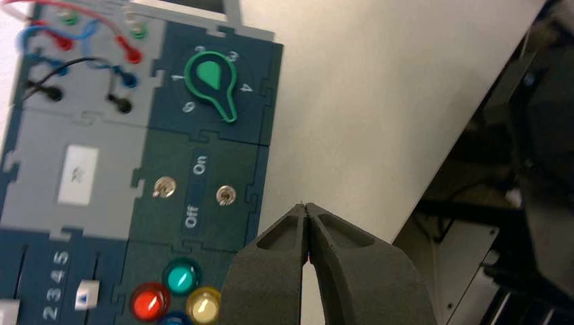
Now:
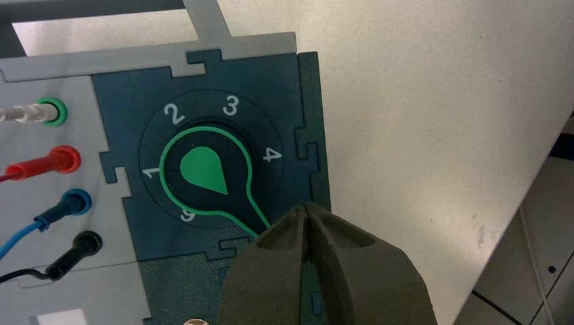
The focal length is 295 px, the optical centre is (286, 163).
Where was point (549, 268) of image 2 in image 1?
[448, 305]
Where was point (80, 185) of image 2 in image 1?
[135, 72]
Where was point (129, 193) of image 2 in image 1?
[160, 85]
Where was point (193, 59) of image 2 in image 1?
[219, 29]
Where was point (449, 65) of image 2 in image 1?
[369, 101]
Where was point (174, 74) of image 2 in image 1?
[207, 33]
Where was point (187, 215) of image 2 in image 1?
[188, 108]
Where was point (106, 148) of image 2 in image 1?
[157, 58]
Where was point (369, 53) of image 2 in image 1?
[321, 80]
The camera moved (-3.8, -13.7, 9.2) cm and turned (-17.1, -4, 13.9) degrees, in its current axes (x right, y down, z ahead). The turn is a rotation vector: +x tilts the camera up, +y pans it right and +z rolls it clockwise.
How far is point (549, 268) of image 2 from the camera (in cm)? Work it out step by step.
Match in image 1: (448, 305)
Lens distortion: small
With the camera's turn undone = (448, 305) rotated by (17.1, 4, -13.9) degrees = (481, 169)
Disparity in y = 169 − 268 = -99 px
Pixels from centre = 169 − 163 = 6 px
Depth = (focal length × move down − pixels from centre × move ahead) ÷ disparity = (295 × (-13.7) − 6 × 9.2) ÷ (-99) = (-4041.5 − 55.2) ÷ (-99) = -4096.7 ÷ (-99) = 41.4 cm
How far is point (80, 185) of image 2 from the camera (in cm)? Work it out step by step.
Match in image 1: (135, 72)
Lens distortion: small
With the camera's turn undone = (135, 72) rotated by (17.1, 4, -13.9) degrees = (113, 12)
Disparity in y = 12 − 185 = -173 px
Pixels from centre = 12 − 163 = -151 px
Depth = (focal length × move down − pixels from centre × move ahead) ÷ disparity = (295 × (-13.7) − (-151) × 9.2) ÷ (-173) = (-4041.5 − (-1389.2)) ÷ (-173) = -2652.3 ÷ (-173) = 15.3 cm
